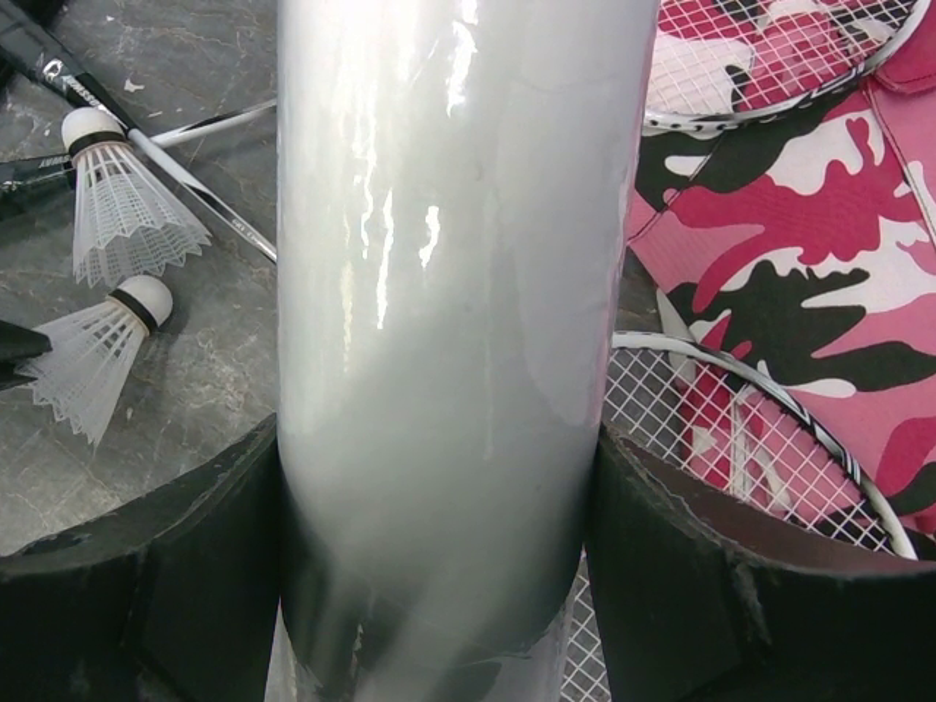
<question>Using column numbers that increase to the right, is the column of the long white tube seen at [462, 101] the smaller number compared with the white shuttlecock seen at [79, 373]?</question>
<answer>No</answer>
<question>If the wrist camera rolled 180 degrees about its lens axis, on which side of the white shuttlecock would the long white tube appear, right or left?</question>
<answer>Left</answer>
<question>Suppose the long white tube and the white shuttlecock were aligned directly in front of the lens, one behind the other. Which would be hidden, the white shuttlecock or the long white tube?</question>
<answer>The white shuttlecock</answer>
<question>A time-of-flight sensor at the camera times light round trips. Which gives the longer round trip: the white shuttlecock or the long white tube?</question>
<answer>The white shuttlecock</answer>
